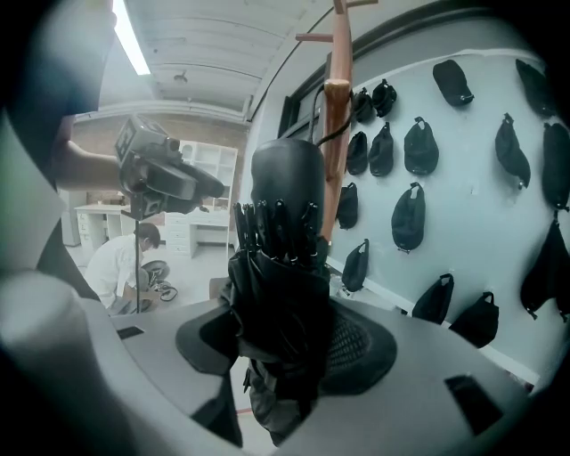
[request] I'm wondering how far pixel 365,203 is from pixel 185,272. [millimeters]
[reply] 2126 millimeters
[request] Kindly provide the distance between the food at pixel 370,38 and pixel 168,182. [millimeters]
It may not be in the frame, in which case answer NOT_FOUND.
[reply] NOT_FOUND
